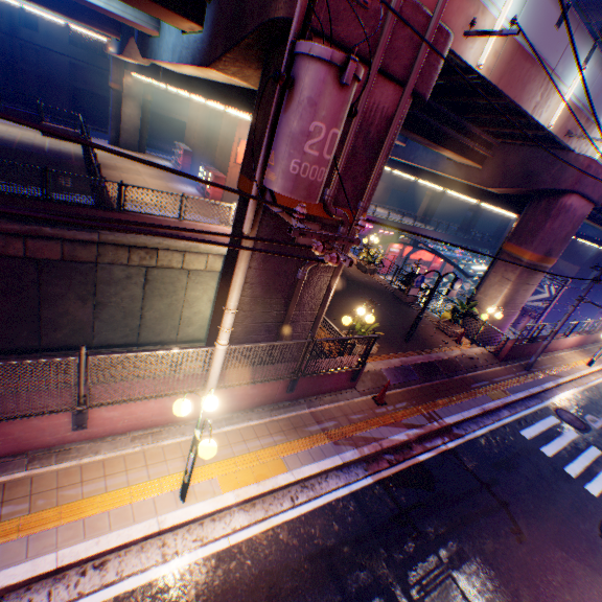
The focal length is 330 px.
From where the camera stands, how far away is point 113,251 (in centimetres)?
1503

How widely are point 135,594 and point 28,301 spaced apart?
13.9m

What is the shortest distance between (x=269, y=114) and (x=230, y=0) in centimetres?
268

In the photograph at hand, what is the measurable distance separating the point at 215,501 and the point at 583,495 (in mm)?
10981

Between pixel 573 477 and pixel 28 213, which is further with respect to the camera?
pixel 573 477

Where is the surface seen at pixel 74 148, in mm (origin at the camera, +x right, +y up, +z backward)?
(-17028, 11415, -25966)

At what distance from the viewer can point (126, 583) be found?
4968 mm

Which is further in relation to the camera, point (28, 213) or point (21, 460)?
point (21, 460)

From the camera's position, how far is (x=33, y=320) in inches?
588

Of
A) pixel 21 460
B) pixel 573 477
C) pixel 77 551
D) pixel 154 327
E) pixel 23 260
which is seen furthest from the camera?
pixel 154 327

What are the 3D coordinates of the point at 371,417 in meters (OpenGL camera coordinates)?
(2.07, -3.42, -9.65)

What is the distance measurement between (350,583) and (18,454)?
20.7ft

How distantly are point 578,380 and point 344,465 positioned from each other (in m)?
17.1

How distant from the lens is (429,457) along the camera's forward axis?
30.3ft

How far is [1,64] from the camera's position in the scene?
3433cm

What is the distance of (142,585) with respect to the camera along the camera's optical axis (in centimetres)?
500

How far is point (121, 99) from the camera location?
29941 millimetres

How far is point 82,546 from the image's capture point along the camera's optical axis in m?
5.04

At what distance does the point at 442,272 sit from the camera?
51662 mm

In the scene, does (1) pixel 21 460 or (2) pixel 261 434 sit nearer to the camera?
(1) pixel 21 460

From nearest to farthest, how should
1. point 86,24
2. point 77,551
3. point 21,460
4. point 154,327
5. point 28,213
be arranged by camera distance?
point 28,213
point 77,551
point 21,460
point 154,327
point 86,24

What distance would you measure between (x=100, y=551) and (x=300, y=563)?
3.28 meters

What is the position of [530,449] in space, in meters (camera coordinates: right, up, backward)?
(7.76, -5.04, -10.98)
